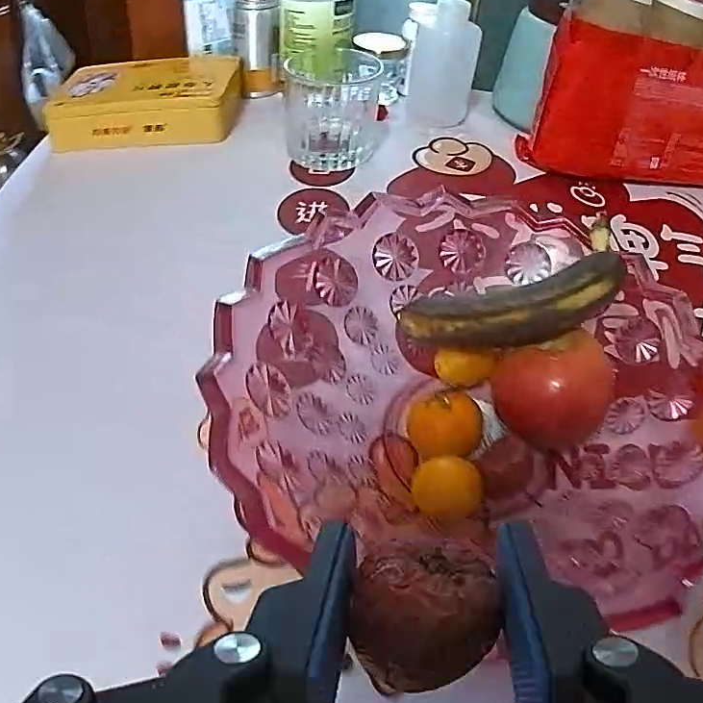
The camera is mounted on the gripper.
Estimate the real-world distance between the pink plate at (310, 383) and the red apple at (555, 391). Around 126 millimetres.
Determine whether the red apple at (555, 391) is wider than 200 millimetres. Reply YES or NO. NO
